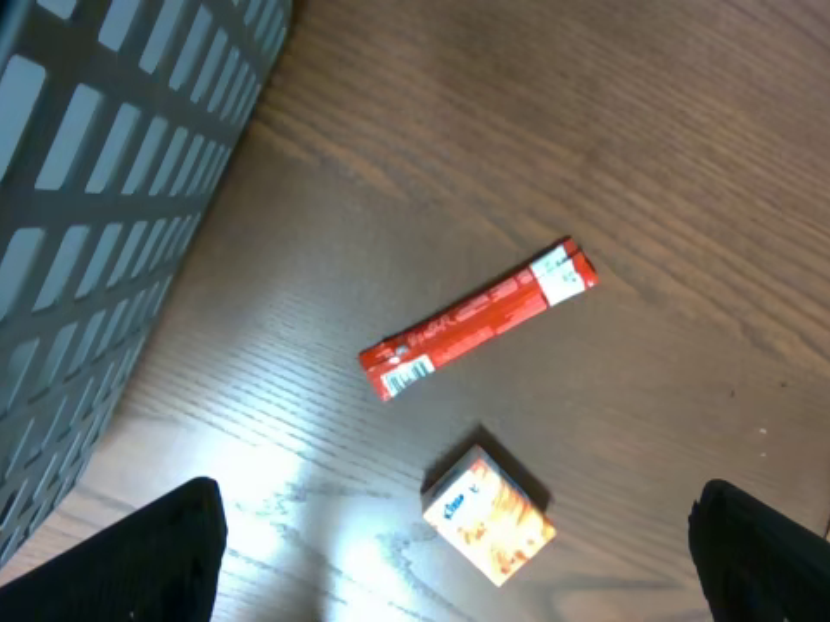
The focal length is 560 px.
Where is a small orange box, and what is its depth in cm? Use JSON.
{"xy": [481, 512], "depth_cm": 35.6}
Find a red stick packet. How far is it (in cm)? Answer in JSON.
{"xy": [559, 275], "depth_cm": 35.8}
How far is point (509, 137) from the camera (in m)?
0.349
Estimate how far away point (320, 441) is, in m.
0.367
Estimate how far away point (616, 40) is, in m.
0.347
